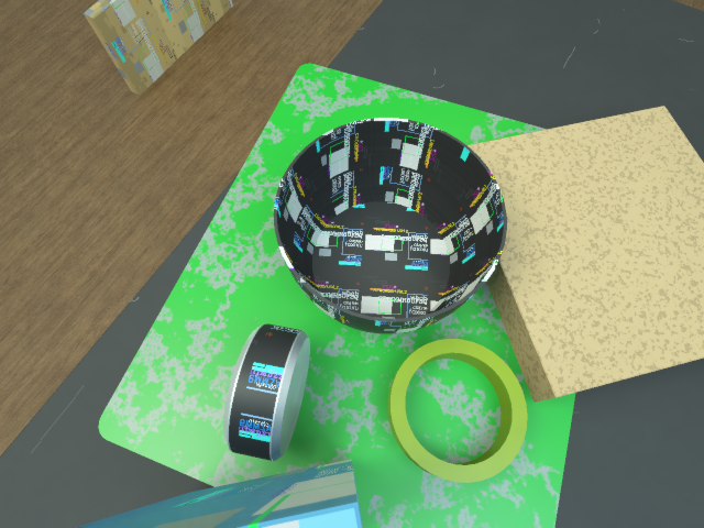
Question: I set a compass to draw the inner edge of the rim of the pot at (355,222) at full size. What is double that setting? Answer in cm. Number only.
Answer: 15

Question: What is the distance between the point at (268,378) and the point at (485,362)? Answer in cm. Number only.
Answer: 16

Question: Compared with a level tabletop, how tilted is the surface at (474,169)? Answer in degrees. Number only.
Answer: 88

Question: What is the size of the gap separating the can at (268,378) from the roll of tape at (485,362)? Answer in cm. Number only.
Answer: 6

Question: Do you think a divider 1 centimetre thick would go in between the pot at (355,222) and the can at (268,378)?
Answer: yes

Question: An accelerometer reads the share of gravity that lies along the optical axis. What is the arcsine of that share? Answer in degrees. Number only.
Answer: 67

